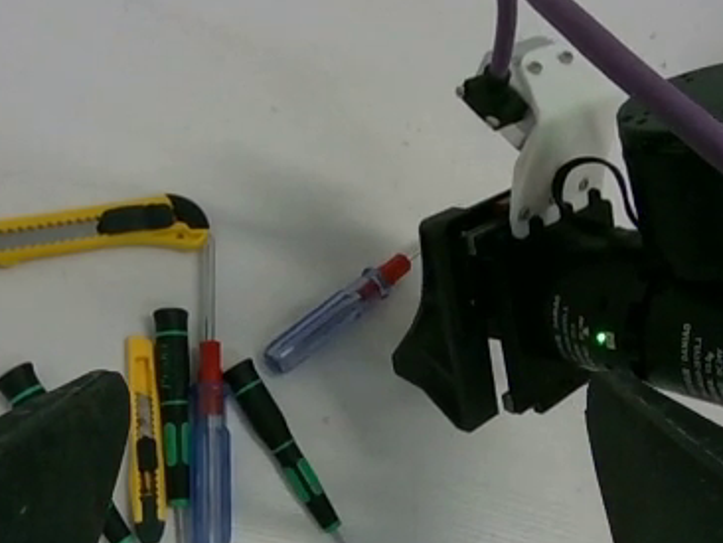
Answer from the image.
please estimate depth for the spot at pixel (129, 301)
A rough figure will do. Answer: About 40 cm.
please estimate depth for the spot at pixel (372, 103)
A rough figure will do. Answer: About 49 cm.
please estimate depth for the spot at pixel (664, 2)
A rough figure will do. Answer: About 63 cm.
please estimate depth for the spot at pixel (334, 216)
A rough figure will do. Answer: About 45 cm.
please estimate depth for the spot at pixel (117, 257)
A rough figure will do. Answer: About 40 cm.
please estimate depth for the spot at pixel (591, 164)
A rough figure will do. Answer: About 29 cm.
